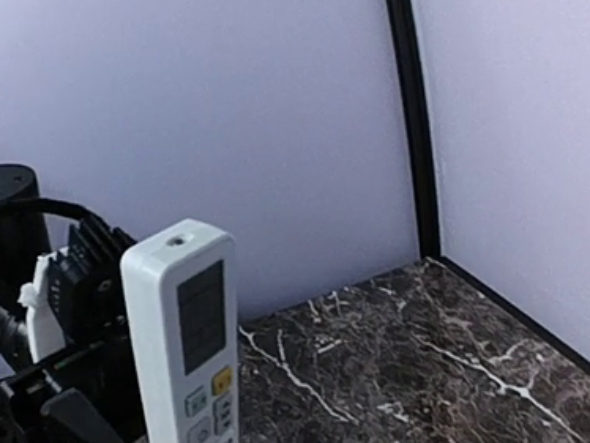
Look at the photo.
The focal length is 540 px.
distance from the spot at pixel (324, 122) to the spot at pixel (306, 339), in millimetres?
approx. 331 millimetres
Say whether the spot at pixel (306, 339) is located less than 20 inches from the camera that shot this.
no
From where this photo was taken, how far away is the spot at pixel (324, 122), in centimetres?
approx. 83.0 centimetres
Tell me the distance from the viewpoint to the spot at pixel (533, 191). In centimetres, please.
approx. 66.3 centimetres
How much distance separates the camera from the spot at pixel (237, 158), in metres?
approx. 0.797 metres
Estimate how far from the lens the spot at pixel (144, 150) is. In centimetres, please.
approx. 74.4 centimetres
